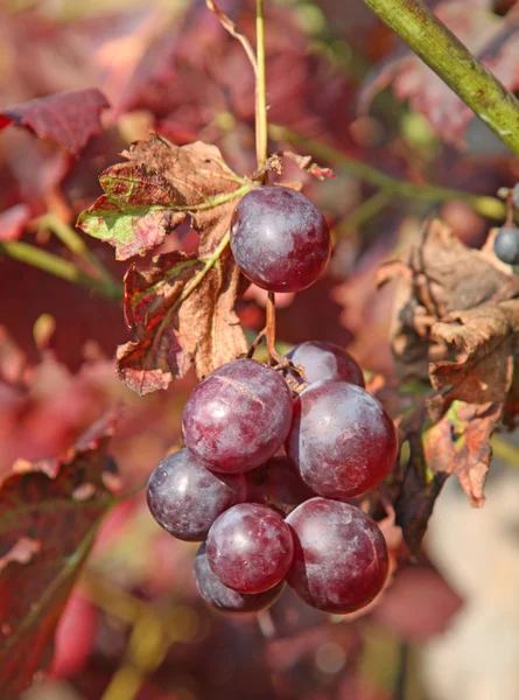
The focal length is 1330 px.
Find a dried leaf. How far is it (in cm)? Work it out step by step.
Pixel: (162, 196)
Edges: (78, 223), (233, 173)
Apparent size = √((233 − 78)² + (223 − 173)²) = 163 px
Actual size ≈ 3.2 cm
Distance from the camera = focal length × actual size / apparent size = 1330 × 3.2 / 163 = 26.1 cm
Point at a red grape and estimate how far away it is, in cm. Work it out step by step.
Pixel: (336, 555)
Edges: (316, 498), (355, 609)
Apparent size = √((355 − 316)² + (609 − 498)²) = 118 px
Actual size ≈ 2.3 cm
Distance from the camera = focal length × actual size / apparent size = 1330 × 2.3 / 118 = 25.9 cm
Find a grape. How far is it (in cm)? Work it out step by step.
Pixel: (341, 440)
Edges: (318, 382), (362, 492)
Apparent size = √((362 − 318)² + (492 − 382)²) = 118 px
Actual size ≈ 2.3 cm
Distance from the camera = focal length × actual size / apparent size = 1330 × 2.3 / 118 = 25.9 cm
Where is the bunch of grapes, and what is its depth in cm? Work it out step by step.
Pixel: (252, 435)
Edges: (266, 607), (280, 187)
Apparent size = √((280 − 266)² + (607 − 187)²) = 420 px
Actual size ≈ 8.0 cm
Distance from the camera = focal length × actual size / apparent size = 1330 × 8.0 / 420 = 25.3 cm
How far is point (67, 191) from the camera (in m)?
0.396
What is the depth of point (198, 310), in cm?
27.1
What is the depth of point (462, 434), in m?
0.288
